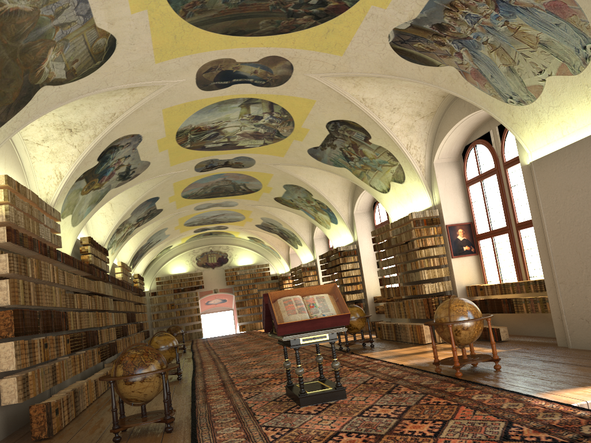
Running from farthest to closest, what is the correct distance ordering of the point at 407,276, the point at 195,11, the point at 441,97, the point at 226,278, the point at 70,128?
1. the point at 226,278
2. the point at 407,276
3. the point at 441,97
4. the point at 70,128
5. the point at 195,11

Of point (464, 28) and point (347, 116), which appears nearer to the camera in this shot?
point (464, 28)

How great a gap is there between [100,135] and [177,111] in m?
2.20

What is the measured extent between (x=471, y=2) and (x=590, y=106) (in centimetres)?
284

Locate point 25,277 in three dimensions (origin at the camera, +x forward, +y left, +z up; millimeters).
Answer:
(10087, 5318, -896)

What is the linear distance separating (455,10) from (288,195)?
15.6m

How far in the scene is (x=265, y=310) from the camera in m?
9.51

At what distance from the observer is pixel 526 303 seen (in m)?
12.3

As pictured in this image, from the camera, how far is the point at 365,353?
1447cm

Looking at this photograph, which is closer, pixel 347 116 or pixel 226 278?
pixel 347 116

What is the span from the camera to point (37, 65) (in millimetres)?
8617

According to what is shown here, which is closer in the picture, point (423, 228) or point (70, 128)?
point (70, 128)

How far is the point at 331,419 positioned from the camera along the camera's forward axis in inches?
287

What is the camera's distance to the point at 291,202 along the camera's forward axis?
25.7 metres

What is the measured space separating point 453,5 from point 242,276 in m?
30.9

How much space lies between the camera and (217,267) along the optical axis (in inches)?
1540

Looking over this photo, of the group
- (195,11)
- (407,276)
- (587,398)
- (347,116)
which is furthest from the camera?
(407,276)

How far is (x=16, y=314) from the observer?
9.04 metres

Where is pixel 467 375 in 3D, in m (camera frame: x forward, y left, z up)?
(9.26, -3.11, -2.60)

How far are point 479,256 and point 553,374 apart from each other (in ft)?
23.1

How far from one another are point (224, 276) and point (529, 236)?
2879cm

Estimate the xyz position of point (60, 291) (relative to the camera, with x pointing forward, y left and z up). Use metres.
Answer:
(12.35, 5.66, -1.43)

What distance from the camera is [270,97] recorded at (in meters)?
14.4
